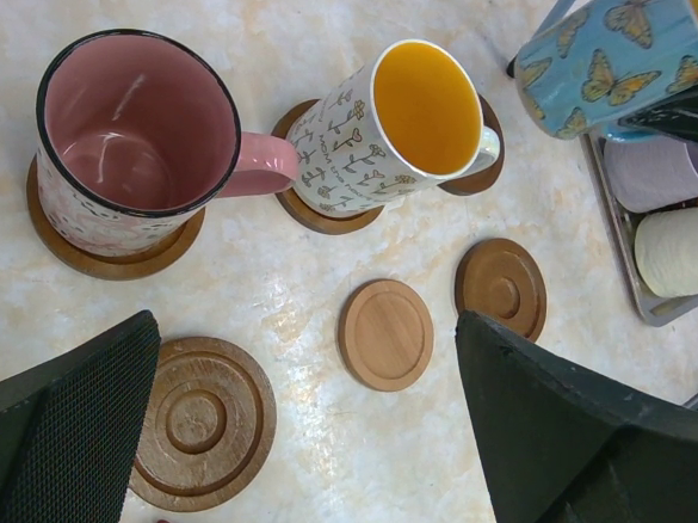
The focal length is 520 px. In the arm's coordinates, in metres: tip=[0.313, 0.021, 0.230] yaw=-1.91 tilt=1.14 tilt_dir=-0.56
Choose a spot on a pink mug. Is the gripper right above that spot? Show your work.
Pink mug: pixel (148, 151)
Going straight down, the gripper lands at: (166, 351)
Offset right in the picture ≈ -0.024 m
Offset up in the picture ≈ 0.126 m
Picture right, in the arm's axes = (cos(yaw), sin(yaw)) = (cos(-1.91), sin(-1.91)) = (-0.333, -0.943)
Picture up, in the arm's axes = (-sin(yaw), cos(yaw)) = (0.943, -0.333)
Move = offset right × picture right + offset up × picture up = -0.024 × (-0.333, -0.943) + 0.126 × (0.943, -0.333) = (0.127, -0.019) m
New position = tip + move = (0.313, 0.021) + (0.127, -0.019) = (0.440, 0.002) m
Length of the move = √(0.127² + (-0.019)²) = 0.128 m
Lined up (within 0.02 m)? 0.128 ≥ 0.02, so no
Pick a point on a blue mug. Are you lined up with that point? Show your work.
Blue mug: pixel (641, 43)
Going straight down, the gripper lands at: (166, 351)
Offset right in the picture ≈ 0.248 m
Offset up in the picture ≈ 0.189 m
Picture right, in the arm's axes = (cos(yaw), sin(yaw)) = (cos(-1.91), sin(-1.91)) = (-0.333, -0.943)
Picture up, in the arm's axes = (-sin(yaw), cos(yaw)) = (0.943, -0.333)
Move = offset right × picture right + offset up × picture up = 0.248 × (-0.333, -0.943) + 0.189 × (0.943, -0.333) = (0.096, -0.297) m
New position = tip + move = (0.313, 0.021) + (0.096, -0.297) = (0.409, -0.276) m
Length of the move = √(0.096² + (-0.297)²) = 0.312 m
Lined up (within 0.02 m)? 0.312 ≥ 0.02, so no
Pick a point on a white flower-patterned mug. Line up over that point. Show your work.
White flower-patterned mug: pixel (381, 137)
Going straight down, the gripper lands at: (166, 351)
Offset right in the picture ≈ 0.087 m
Offset up in the picture ≈ 0.114 m
Picture right, in the arm's axes = (cos(yaw), sin(yaw)) = (cos(-1.91), sin(-1.91)) = (-0.333, -0.943)
Picture up, in the arm's axes = (-sin(yaw), cos(yaw)) = (0.943, -0.333)
Move = offset right × picture right + offset up × picture up = 0.087 × (-0.333, -0.943) + 0.114 × (0.943, -0.333) = (0.079, -0.120) m
New position = tip + move = (0.313, 0.021) + (0.079, -0.120) = (0.392, -0.099) m
Length of the move = √(0.079² + (-0.120)²) = 0.144 m
Lined up before the move (within 0.02 m)? 0.144 ≥ 0.02, so no
